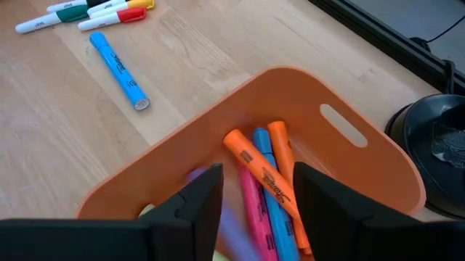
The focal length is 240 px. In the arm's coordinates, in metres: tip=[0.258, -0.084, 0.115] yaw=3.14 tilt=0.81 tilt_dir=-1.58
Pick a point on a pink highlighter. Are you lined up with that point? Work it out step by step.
Pink highlighter: pixel (252, 189)
Going straight down, the gripper lands at: (246, 206)
Error right in the image ≈ 0.005 m
Error up in the image ≈ 0.014 m
Image right, in the arm's axes = (cos(yaw), sin(yaw)) = (cos(3.14), sin(3.14)) = (-1.000, 0.002)
Image up, in the arm's axes = (-sin(yaw), cos(yaw)) = (-0.002, -1.000)
Move = error right × image right + error up × image up = 0.005 × (-1.000, 0.002) + 0.014 × (-0.002, -1.000) = (-0.005, -0.014) m
Goal = tip + move = (0.258, -0.084) + (-0.005, -0.014) = (0.253, -0.098) m
Distance to move = √((-0.005)² + (-0.014)²) = 0.015 m
Lined up (within 0.02 m)? 0.015 < 0.02, so yes
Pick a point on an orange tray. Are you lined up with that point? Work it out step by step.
Orange tray: pixel (285, 95)
Going straight down, the gripper lands at: (246, 206)
Error right in the image ≈ 0.035 m
Error up in the image ≈ 0.091 m
Image right, in the arm's axes = (cos(yaw), sin(yaw)) = (cos(3.14), sin(3.14)) = (-1.000, 0.002)
Image up, in the arm's axes = (-sin(yaw), cos(yaw)) = (-0.002, -1.000)
Move = error right × image right + error up × image up = 0.035 × (-1.000, 0.002) + 0.091 × (-0.002, -1.000) = (-0.035, -0.091) m
Goal = tip + move = (0.258, -0.084) + (-0.035, -0.091) = (0.223, -0.175) m
Distance to move = √((-0.035)² + (-0.091)²) = 0.097 m
Lined up (within 0.02 m)? 0.097 ≥ 0.02, so no
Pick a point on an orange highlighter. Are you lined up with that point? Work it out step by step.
Orange highlighter: pixel (249, 156)
Going straight down, the gripper lands at: (246, 206)
Error right in the image ≈ 0.003 m
Error up in the image ≈ 0.039 m
Image right, in the arm's axes = (cos(yaw), sin(yaw)) = (cos(3.14), sin(3.14)) = (-1.000, 0.002)
Image up, in the arm's axes = (-sin(yaw), cos(yaw)) = (-0.002, -1.000)
Move = error right × image right + error up × image up = 0.003 × (-1.000, 0.002) + 0.039 × (-0.002, -1.000) = (-0.003, -0.039) m
Goal = tip + move = (0.258, -0.084) + (-0.003, -0.039) = (0.255, -0.123) m
Distance to move = √((-0.003)² + (-0.039)²) = 0.039 m
Lined up (within 0.02 m)? 0.039 ≥ 0.02, so no
